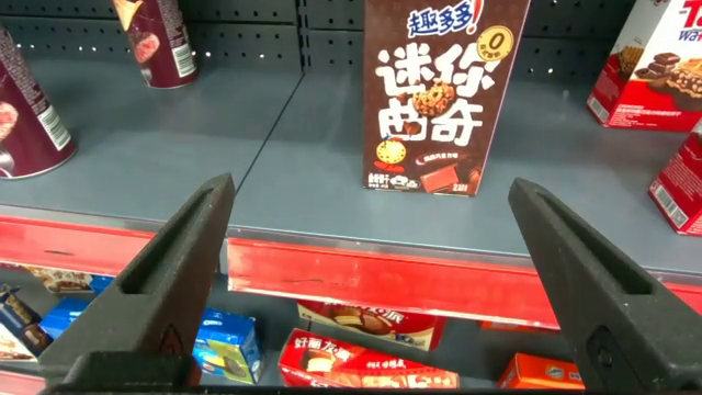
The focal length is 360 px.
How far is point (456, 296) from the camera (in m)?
0.235
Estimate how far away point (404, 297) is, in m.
0.240
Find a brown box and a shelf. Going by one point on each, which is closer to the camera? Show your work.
Brown box: pixel (445, 93), depth ≈ 21.9 cm
Shelf: pixel (274, 165), depth ≈ 30.8 cm
Depths: 21.9 < 30.8
Closer: brown box
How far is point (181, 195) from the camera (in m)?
0.281
